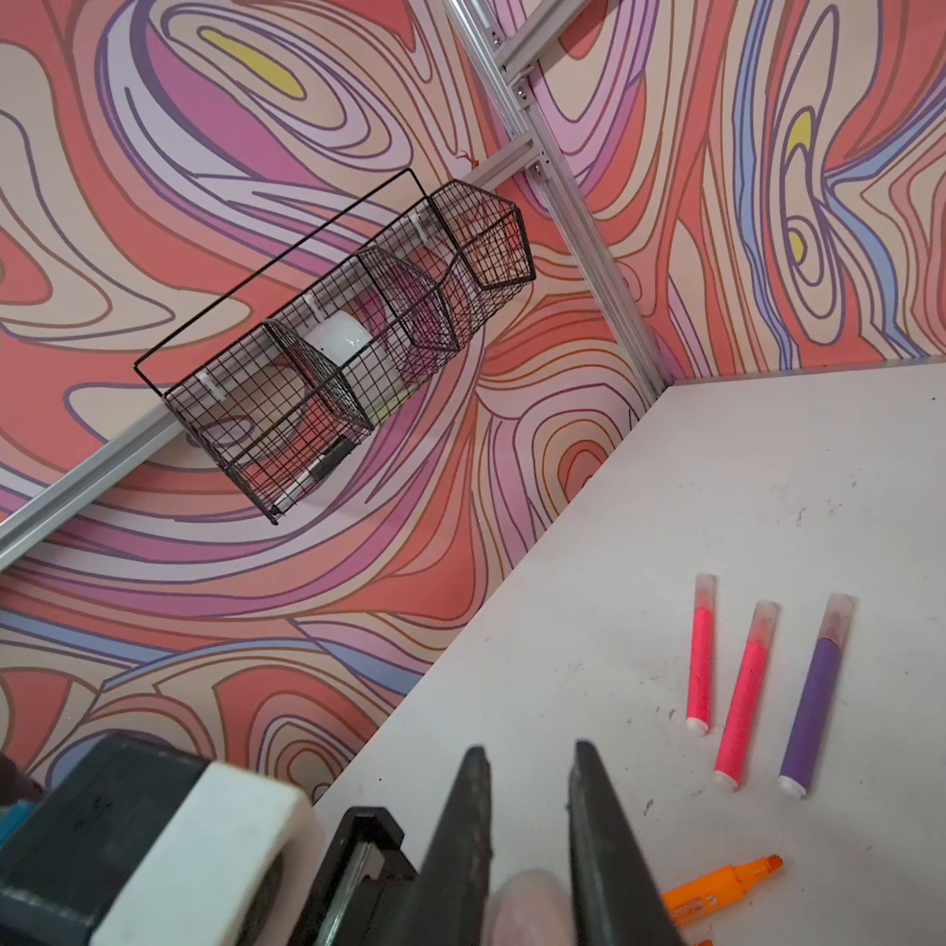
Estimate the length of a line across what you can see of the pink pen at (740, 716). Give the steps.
True size ~ 13.0 cm
Opposite edges: (725, 784), (767, 600)
Size in the image = sqrt((767 - 725)**2 + (784 - 600)**2) = 189 px
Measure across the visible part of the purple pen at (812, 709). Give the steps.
True size ~ 13.5 cm
Opposite edges: (791, 794), (842, 594)
Size in the image = sqrt((842 - 791)**2 + (794 - 594)**2) = 206 px
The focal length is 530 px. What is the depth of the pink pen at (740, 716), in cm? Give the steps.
Depth = focal length * true size / size in the image = 530 * 13.0 / 189 = 36.5 cm
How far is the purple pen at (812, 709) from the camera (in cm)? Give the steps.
Depth = focal length * true size / size in the image = 530 * 13.5 / 206 = 34.7 cm
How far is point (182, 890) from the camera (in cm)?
8.8
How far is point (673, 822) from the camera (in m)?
0.339
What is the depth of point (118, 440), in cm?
48.8
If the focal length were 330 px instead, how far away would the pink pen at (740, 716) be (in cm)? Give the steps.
Depth = focal length * true size / size in the image = 330 * 13.0 / 189 = 22.7 cm
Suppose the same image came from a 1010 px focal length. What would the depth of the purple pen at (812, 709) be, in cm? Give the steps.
Depth = focal length * true size / size in the image = 1010 * 13.5 / 206 = 66.2 cm
